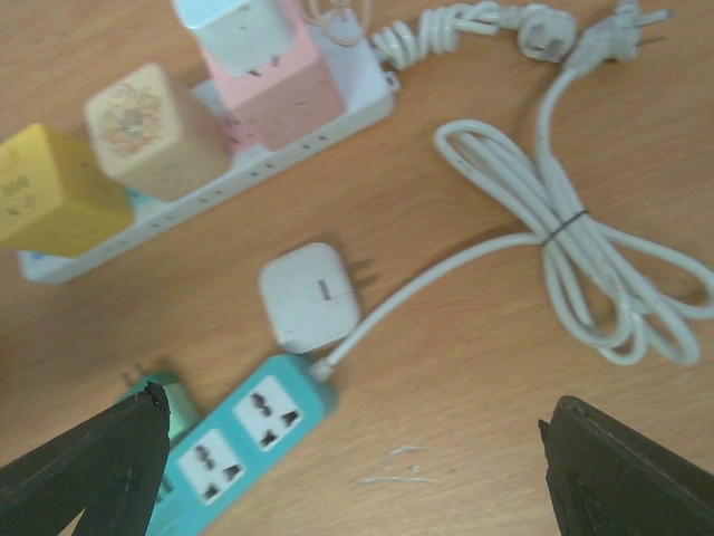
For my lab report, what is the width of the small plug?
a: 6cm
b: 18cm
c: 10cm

a

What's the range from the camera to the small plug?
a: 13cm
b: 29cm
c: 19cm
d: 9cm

b

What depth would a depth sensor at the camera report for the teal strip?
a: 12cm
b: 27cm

b

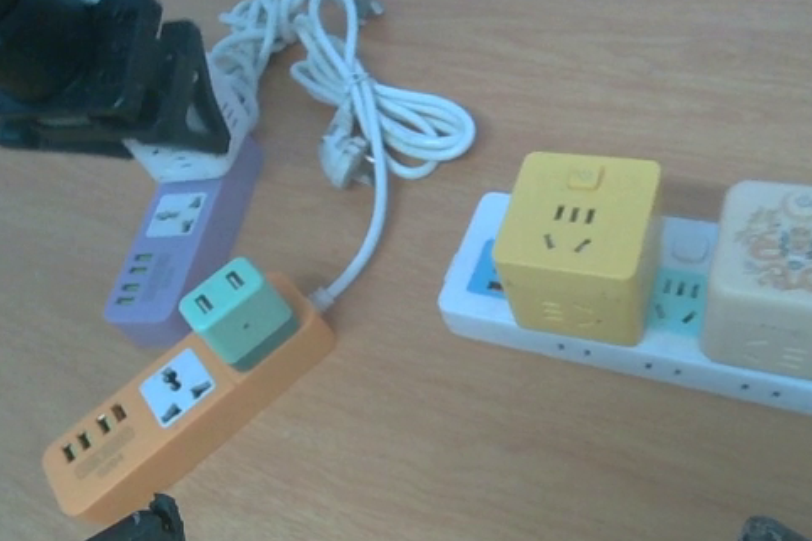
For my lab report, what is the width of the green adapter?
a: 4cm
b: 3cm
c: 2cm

a

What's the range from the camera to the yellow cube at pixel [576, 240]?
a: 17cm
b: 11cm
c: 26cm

c

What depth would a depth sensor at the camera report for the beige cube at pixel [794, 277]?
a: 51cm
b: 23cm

b

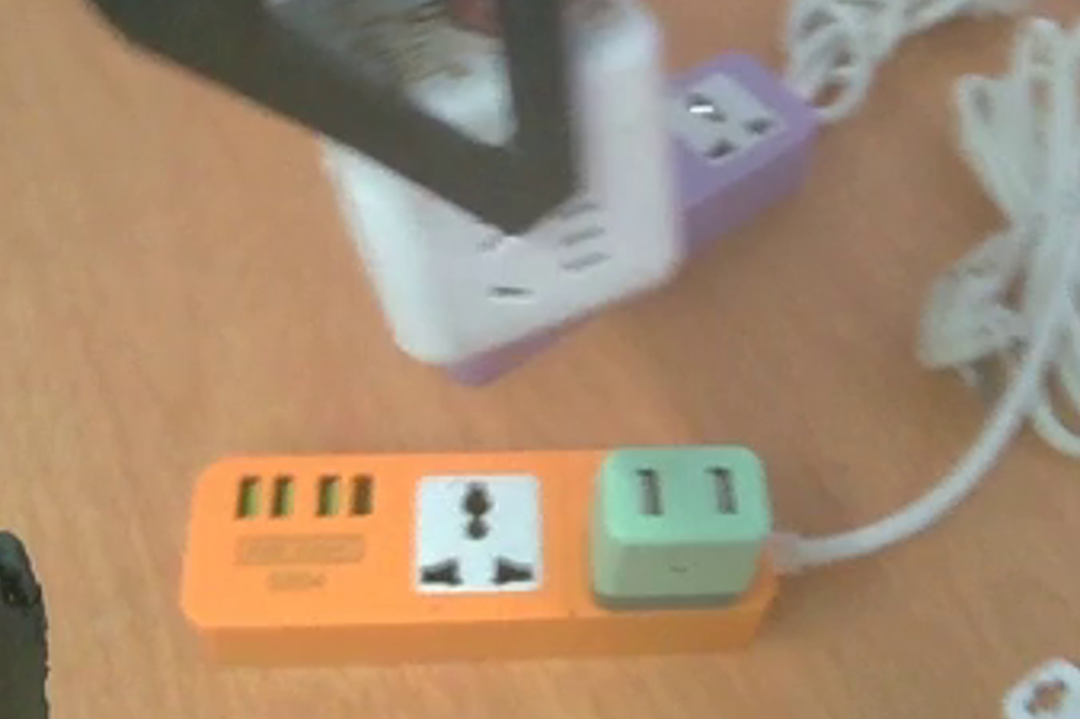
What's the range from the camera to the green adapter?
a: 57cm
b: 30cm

b

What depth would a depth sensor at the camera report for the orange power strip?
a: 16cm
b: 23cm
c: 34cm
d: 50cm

c

